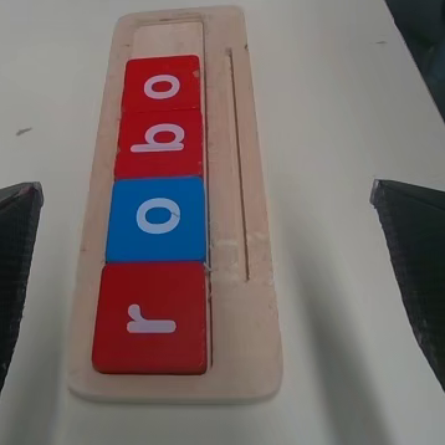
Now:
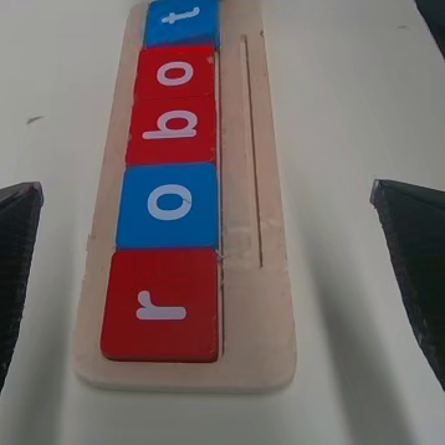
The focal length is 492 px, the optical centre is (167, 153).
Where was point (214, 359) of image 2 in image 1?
[203, 371]
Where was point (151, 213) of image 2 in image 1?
[140, 226]
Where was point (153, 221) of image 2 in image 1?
[142, 235]
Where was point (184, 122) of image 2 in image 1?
[171, 135]
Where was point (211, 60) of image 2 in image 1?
[197, 74]
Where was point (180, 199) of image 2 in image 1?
[169, 213]
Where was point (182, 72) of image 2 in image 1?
[168, 86]
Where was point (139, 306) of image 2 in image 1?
[130, 319]
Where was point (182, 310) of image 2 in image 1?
[171, 323]
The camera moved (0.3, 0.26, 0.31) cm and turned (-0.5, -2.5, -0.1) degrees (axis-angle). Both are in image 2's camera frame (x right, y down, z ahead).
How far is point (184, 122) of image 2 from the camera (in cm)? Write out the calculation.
In image 1: (171, 135)
Lens distortion: small
Corrected for the turn = (171, 135) rotated by (0.5, 2.5, 0.1) degrees = (193, 131)
Disparity in x = 193 - 184 = 9 px, too small to triangulate
Depth ≈ 16.2 cm
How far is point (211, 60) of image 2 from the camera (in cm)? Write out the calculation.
In image 1: (197, 74)
Lens distortion: small
Corrected for the turn = (197, 74) rotated by (0.5, 2.5, 0.1) degrees = (219, 69)
Disparity in y = 69 - 60 = 9 px, too small to triangulate
Depth ≈ 18.2 cm
